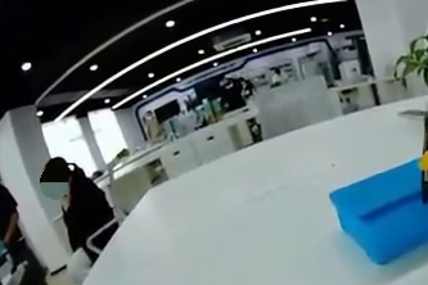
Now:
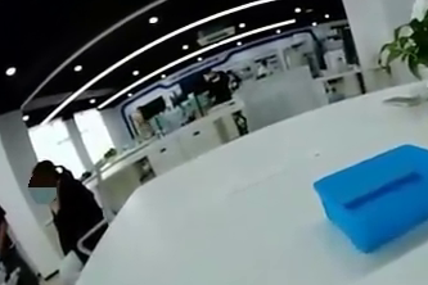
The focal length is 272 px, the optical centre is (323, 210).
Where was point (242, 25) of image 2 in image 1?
[258, 32]
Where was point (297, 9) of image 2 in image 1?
[313, 18]
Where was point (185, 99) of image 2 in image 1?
[199, 104]
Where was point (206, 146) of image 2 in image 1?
[219, 152]
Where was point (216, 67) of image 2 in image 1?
[231, 73]
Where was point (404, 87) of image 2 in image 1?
[418, 100]
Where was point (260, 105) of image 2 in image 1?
[274, 113]
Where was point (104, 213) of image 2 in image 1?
[115, 213]
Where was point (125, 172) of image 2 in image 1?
[137, 173]
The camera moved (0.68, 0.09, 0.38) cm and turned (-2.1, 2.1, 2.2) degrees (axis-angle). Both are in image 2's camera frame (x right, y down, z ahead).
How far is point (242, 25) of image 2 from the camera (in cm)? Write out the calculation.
In image 1: (258, 32)
Lens distortion: too large to triangulate
Depth ≈ 406.8 cm
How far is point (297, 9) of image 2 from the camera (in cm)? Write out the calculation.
In image 1: (313, 18)
Lens distortion: too large to triangulate
Depth ≈ 410.6 cm
